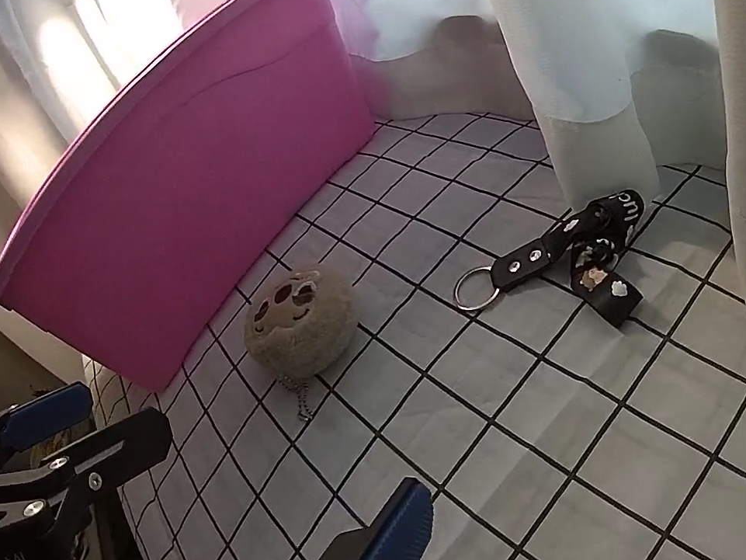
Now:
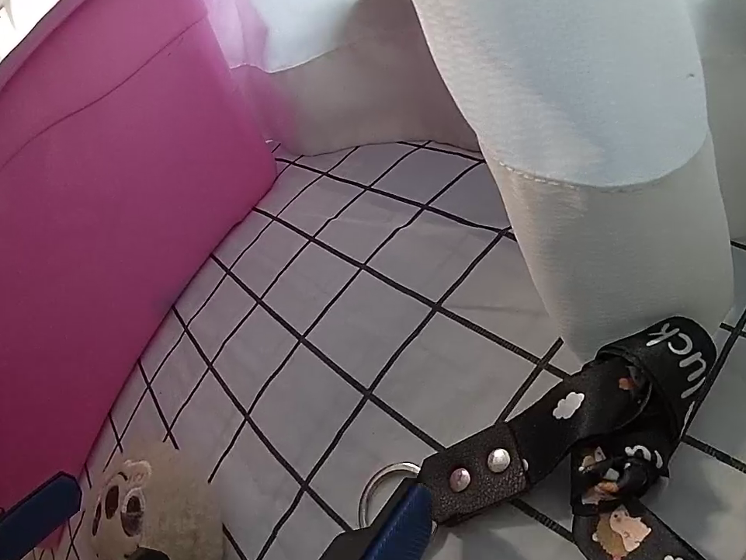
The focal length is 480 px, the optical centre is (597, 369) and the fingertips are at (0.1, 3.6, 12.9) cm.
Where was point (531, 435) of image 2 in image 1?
[551, 241]
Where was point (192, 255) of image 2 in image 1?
[316, 179]
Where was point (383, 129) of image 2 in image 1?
[454, 104]
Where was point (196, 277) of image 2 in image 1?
[316, 194]
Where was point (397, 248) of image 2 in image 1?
[473, 171]
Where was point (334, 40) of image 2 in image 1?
[424, 43]
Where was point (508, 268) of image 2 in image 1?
[543, 179]
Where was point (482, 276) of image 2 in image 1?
[527, 183]
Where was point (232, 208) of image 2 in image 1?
[343, 151]
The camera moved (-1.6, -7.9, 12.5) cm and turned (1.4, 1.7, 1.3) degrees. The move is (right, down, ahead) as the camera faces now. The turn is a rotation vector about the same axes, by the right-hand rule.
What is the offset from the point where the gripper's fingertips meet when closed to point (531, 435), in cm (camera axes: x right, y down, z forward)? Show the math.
Same point in image 1: (551, 241)
Lens distortion: small
Without the rotation = (551, 241) rotated by (-1.4, -1.7, -1.3) degrees = (534, 254)
Disparity in y = 254 - 435 = -181 px
Pixels from centre = 254 - 369 = -115 px
Depth = (focal length · move down - pixels from centre · move ahead) / disparity = (480 · (-7.9) - (-115) · 12.5) / (-181) = (-3792 - (-1437.5)) / (-181) = -2354.5 / (-181) = 13.0 cm
Right of the camera = (x - centre x) · depth / focal length = (531 - 597) · 13.0 / 480 = -1.8 cm
Down from the camera = (y - centre y) · depth / focal length = (435 - 369) · 13.0 / 480 = 1.8 cm
From the fingertips = (right, down, depth) - fingertips = (-1.8, 1.8, 13.0) - (0.1, 3.6, 12.9) = (-1.9, -1.8, 0.1) cm
If I closed now, would that point be between the fingertips? maybe
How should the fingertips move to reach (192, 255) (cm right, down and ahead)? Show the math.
Same point in image 1: (316, 179)
Lens distortion: too large to triangulate
Depth ≈ 19.2 cm
Right of the camera ≈ -22.8 cm
Down from the camera ≈ -6.4 cm
From the fingertips = (right, down, depth) - fingertips = (-22.8, -6.4, 19.2) - (0.1, 3.6, 12.9) = (-22.9, -10.0, 6.3) cm
If I closed now, would that point be between the fingertips? no
